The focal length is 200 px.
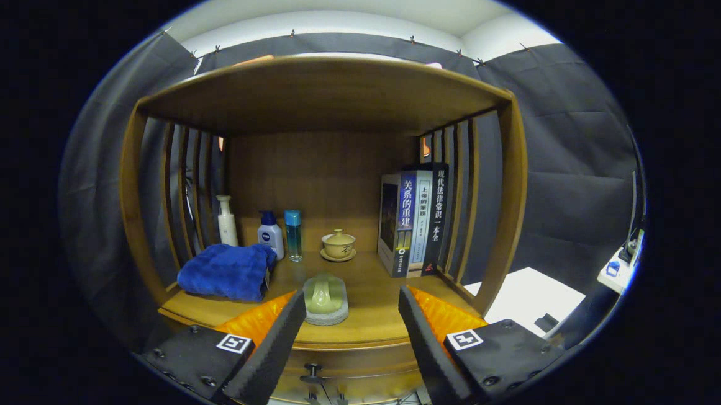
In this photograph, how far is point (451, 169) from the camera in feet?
1.139

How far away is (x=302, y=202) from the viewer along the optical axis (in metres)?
0.488

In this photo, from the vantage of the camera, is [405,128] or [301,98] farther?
[405,128]

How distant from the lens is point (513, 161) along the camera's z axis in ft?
0.636

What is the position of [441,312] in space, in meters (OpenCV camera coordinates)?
(0.047, 0.072, 0.094)

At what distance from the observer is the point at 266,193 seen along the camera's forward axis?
0.473m

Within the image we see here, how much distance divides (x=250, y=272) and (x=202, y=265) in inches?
3.94

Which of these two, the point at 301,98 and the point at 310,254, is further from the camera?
the point at 310,254

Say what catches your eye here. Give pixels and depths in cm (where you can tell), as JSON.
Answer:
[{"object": "saucer", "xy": [343, 259], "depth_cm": 44.5}, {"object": "white-and-blue bottle", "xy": [271, 233], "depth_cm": 41.5}, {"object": "white pump bottle", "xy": [227, 221], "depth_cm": 39.2}, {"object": "small dark knob", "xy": [313, 371]}, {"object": "folded blue towel", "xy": [227, 271], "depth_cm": 26.0}]

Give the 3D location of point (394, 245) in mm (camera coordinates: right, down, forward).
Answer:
(65, 95, 378)

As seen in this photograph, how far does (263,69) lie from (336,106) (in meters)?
0.154

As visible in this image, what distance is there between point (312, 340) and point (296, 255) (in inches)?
10.57

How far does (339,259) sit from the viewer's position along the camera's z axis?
0.441 meters

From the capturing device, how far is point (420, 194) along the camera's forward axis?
13.69 inches

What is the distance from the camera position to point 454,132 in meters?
0.322

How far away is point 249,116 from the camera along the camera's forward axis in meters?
0.300

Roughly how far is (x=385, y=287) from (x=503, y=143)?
330mm

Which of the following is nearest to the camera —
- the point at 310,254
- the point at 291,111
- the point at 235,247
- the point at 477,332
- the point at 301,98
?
the point at 477,332
